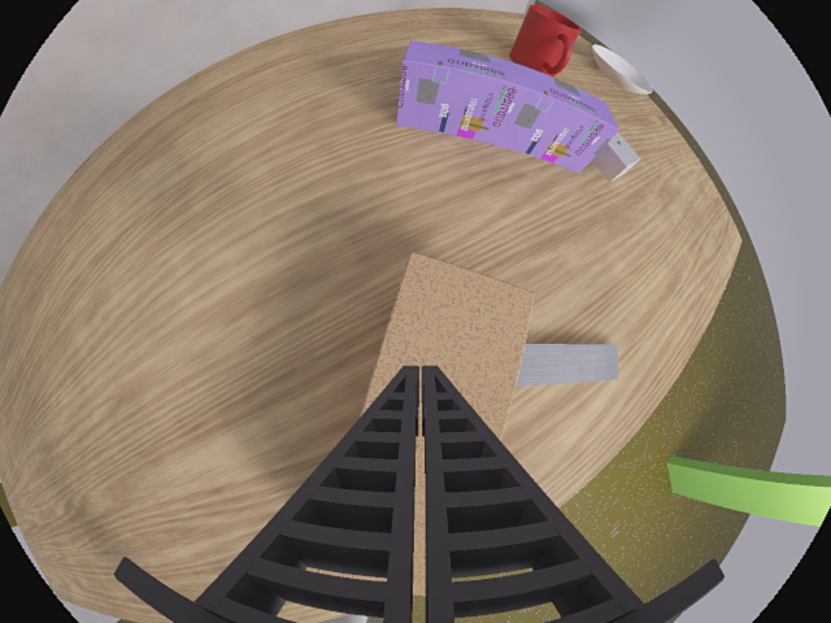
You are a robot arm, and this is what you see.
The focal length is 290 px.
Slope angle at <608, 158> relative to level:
89 deg
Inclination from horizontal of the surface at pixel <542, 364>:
0 deg
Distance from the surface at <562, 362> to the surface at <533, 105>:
0.193 m
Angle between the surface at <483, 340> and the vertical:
90 deg
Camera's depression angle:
77 deg
